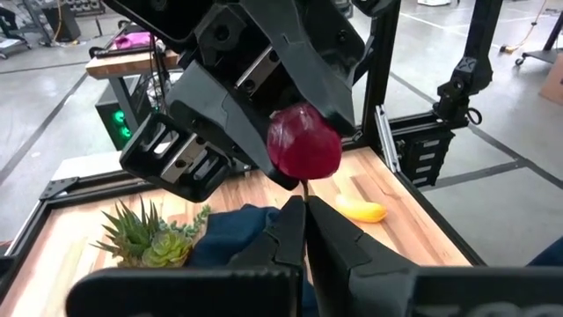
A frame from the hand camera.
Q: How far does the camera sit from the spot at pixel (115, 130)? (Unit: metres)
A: about 1.95 metres
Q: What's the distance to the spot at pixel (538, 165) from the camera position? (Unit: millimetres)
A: about 1904 millimetres
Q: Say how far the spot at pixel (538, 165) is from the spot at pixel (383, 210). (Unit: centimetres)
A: about 207 centimetres
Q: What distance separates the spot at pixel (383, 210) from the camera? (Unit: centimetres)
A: about 52 centimetres
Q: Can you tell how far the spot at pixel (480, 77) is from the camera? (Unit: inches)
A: about 26 inches
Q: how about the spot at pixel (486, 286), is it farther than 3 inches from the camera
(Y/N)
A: N
